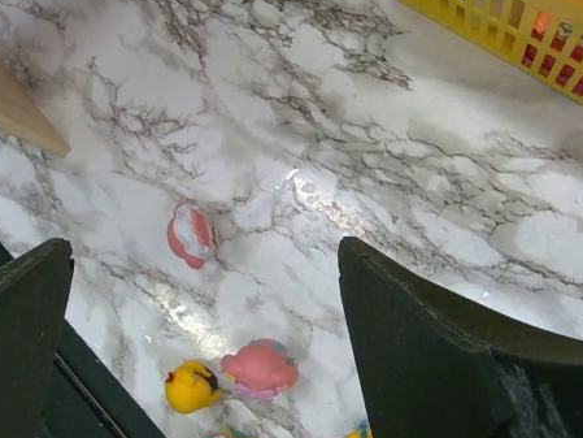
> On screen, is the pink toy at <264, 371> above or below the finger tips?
Below
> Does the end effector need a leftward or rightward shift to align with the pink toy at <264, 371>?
Right
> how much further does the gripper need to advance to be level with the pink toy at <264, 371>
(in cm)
About 5.8 cm
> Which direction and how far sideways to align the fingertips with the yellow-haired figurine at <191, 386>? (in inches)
Left: 0.7 in
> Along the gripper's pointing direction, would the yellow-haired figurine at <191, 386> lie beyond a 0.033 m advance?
Yes
